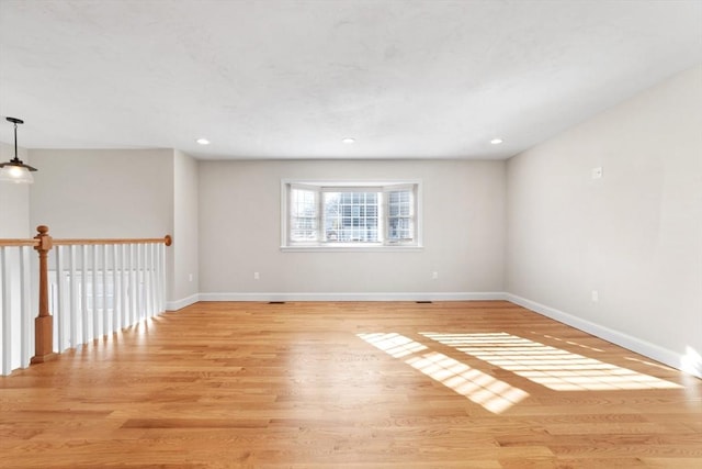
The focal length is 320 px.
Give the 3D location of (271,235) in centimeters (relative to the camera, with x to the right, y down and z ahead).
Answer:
(-133, 2, 532)

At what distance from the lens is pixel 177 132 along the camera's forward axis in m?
3.92

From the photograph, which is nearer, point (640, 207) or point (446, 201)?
point (640, 207)

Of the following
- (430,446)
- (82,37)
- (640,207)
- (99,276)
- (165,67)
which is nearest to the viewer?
(430,446)

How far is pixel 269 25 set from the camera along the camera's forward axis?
1.95 meters

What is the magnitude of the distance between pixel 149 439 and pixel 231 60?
2428 mm

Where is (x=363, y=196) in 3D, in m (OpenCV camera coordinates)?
(0.22, -0.68, 5.61)

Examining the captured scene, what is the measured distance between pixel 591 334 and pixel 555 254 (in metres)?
1.08

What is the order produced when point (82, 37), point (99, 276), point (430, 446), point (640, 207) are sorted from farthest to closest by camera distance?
point (99, 276)
point (640, 207)
point (82, 37)
point (430, 446)

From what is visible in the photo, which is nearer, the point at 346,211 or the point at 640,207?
the point at 640,207

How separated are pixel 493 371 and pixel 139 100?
12.8ft

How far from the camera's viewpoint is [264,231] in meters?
5.32

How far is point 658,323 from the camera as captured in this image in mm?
2711

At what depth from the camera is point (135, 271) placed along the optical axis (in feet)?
13.6

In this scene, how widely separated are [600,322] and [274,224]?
4.51 meters

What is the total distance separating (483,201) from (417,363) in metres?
3.59

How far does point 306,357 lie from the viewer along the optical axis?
9.00 feet

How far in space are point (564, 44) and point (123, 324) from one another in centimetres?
492

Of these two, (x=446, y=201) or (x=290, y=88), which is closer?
(x=290, y=88)

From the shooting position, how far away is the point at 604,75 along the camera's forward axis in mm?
2531

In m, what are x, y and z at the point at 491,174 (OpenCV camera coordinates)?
(2.38, -1.02, 5.36)

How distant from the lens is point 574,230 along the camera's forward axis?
12.4 feet

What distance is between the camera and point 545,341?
319cm
